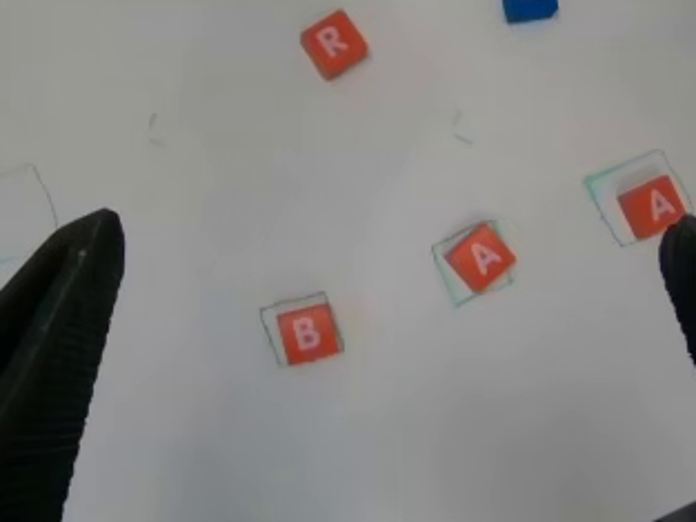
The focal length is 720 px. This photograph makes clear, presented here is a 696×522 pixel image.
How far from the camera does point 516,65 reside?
458mm

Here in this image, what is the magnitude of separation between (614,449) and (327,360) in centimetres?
18.3

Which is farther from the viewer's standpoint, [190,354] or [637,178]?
[637,178]

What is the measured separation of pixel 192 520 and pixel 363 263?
7.02 inches

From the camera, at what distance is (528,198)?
0.449 metres

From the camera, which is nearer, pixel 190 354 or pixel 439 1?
pixel 190 354

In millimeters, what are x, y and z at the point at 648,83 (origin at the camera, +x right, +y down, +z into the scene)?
(194, -115, 466)

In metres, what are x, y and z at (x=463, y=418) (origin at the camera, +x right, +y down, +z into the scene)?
(0.069, 0.094, 0.429)

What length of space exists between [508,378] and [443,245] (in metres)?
0.089

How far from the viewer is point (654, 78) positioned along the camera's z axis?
46.8 centimetres

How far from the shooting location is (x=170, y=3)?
0.437 metres

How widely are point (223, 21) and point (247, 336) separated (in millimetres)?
194

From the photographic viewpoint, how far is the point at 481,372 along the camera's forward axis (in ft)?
1.423

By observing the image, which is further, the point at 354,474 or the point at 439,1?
the point at 439,1

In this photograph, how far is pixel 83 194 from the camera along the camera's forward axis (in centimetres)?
41.9

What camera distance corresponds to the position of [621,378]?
44.3cm

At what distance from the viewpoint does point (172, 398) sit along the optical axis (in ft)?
1.350

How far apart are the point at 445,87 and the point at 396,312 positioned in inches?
5.66

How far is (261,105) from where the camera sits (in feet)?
1.433

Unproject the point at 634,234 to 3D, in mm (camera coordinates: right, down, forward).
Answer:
(180, -17, 454)

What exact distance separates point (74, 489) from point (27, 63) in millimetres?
252
